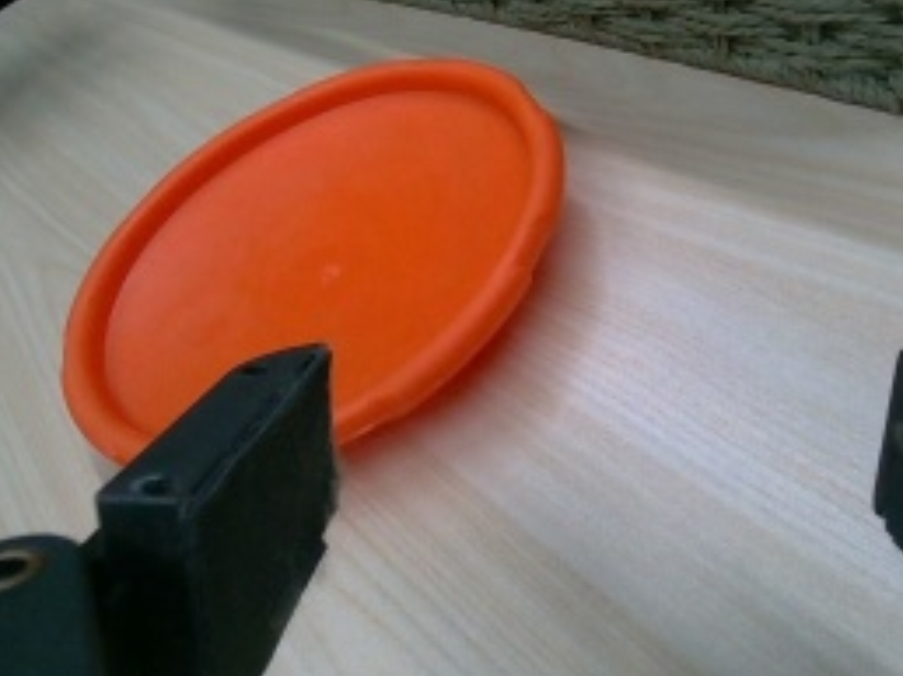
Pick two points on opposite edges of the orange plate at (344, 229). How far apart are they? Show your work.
True size ≈ 14.7 cm
Opposite edges: (67, 395), (559, 149)
Size in the image = sqrt((559 - 67)^2 + (395 - 149)^2) = 550 px
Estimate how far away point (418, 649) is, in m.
0.150
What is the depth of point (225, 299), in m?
0.232
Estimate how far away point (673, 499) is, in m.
0.153
